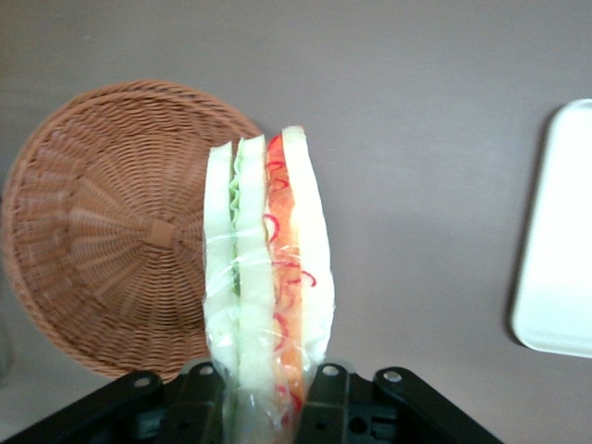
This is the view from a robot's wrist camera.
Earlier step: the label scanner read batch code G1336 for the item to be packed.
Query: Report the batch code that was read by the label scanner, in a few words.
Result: Batch code G1336
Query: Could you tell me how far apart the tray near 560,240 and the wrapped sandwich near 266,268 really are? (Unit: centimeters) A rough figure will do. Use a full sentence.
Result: The segment joining the tray near 560,240 and the wrapped sandwich near 266,268 has a length of 39 cm.
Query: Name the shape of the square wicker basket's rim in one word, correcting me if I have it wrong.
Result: Round
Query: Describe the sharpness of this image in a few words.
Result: Slightly soft and blurry
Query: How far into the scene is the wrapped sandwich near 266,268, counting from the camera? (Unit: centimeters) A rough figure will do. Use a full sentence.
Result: From the look of it, the wrapped sandwich near 266,268 is 12 cm from the camera.
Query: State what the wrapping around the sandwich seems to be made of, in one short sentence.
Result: It seems to be made of clear plastic.
